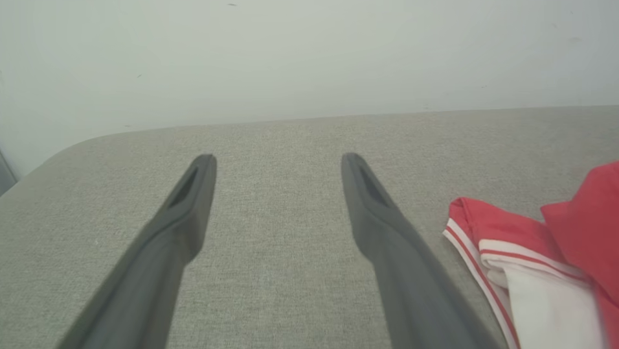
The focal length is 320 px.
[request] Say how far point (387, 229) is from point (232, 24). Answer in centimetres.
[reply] 58.9 cm
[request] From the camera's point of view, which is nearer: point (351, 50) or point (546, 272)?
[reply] point (546, 272)
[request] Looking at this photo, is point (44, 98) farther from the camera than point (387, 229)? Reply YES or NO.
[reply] YES
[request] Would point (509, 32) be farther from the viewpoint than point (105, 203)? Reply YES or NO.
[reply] YES
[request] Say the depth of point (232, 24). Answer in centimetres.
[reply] 56.1 cm
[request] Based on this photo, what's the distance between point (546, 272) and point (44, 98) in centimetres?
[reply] 87.8 cm
